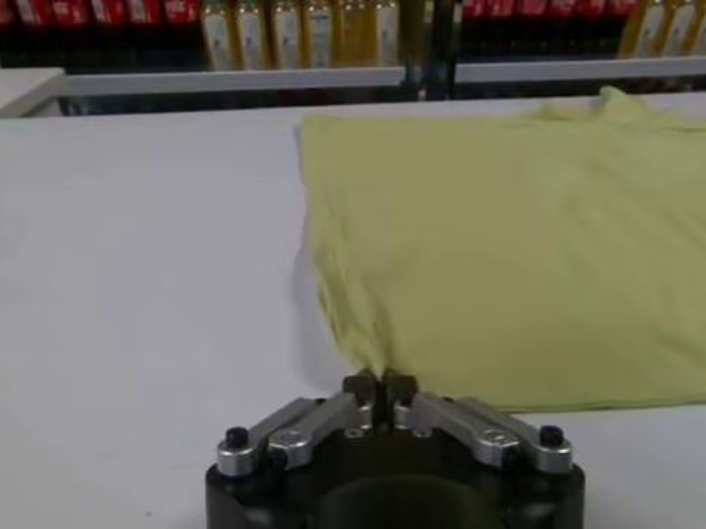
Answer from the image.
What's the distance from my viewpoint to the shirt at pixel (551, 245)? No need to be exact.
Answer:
I'd say 34 centimeters.
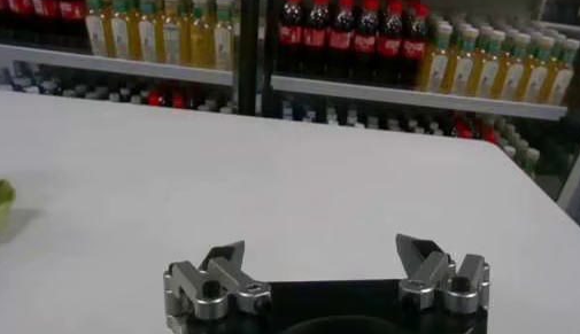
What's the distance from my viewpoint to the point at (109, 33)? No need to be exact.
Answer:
I'd say 113 centimeters.
